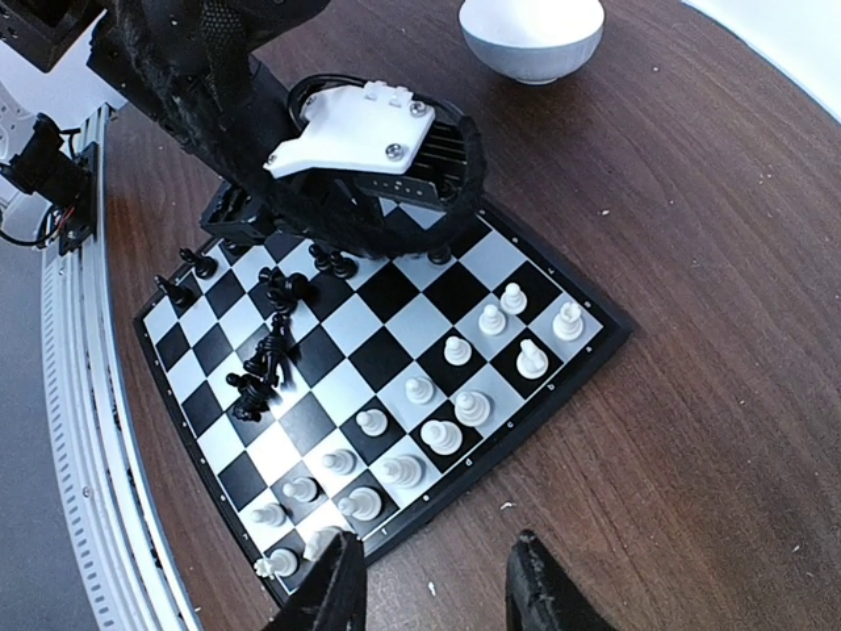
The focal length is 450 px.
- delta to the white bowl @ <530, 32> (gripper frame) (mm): 93 to the right, 184 up, 365 forward
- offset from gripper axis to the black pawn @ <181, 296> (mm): 201 to the left, 31 down
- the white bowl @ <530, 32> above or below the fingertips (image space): above
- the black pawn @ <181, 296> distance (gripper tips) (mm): 314
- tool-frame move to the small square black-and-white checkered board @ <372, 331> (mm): 37 to the left, 37 down, 191 forward
